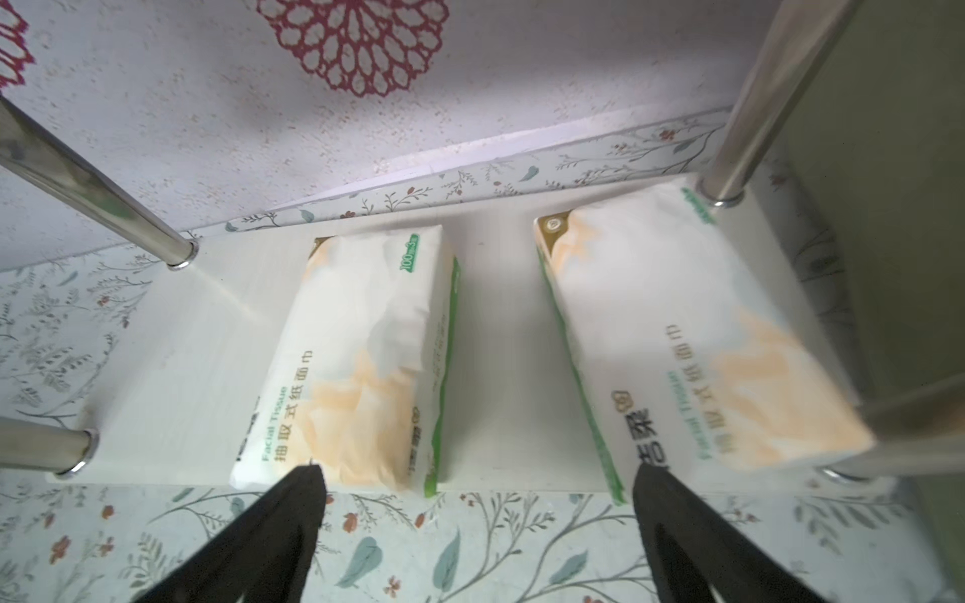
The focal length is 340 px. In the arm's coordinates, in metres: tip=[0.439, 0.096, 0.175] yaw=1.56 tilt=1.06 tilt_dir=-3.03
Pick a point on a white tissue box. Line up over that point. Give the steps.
White tissue box: pixel (353, 394)
Where the gripper would land: (527, 515)
Offset right in the picture ≈ -0.065 m
Offset up in the picture ≈ 0.038 m
Picture right, in the arm's axes = (cos(yaw), sin(yaw)) = (cos(1.56), sin(1.56)) = (0.011, 1.000)
Picture up, in the arm's axes = (-sin(yaw), cos(yaw)) = (-1.000, 0.011)
Move = offset right × picture right + offset up × picture up = -0.065 × (0.011, 1.000) + 0.038 × (-1.000, 0.011) = (-0.039, -0.065) m
Target = tip + move = (0.439, 0.096) + (-0.039, -0.065) = (0.400, 0.031) m
Length of the move = √((-0.039)² + (-0.065)²) = 0.076 m
Already lined up (within 0.02 m)? 0.076 ≥ 0.02, so no
